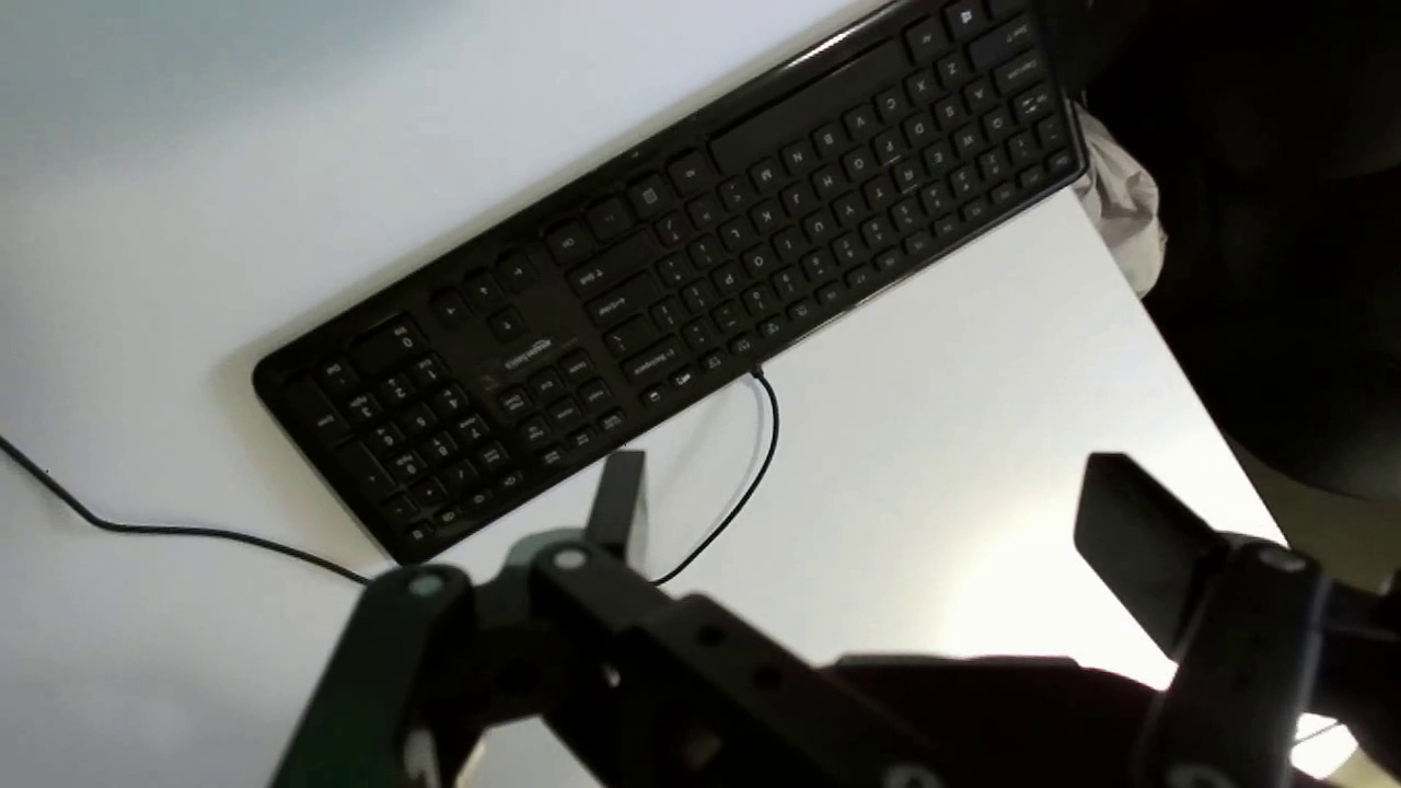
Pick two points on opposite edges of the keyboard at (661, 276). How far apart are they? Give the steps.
Actual span ≈ 44.5 cm
Endpoints: (320, 473), (1047, 55)
Span in the image = √((1047 − 320)² + (473 − 55)²) = 839 px
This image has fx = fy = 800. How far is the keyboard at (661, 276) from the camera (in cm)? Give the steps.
Distance = focal length × actual span ÷ span in the image = 800 × 44.5 ÷ 839 = 42.4 cm
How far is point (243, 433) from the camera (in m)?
0.415
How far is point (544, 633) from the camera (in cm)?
11.2
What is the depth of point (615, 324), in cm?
42.7
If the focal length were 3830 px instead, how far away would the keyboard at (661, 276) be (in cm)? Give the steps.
Distance = focal length × actual span ÷ span in the image = 3830 × 44.5 ÷ 839 = 203.1 cm
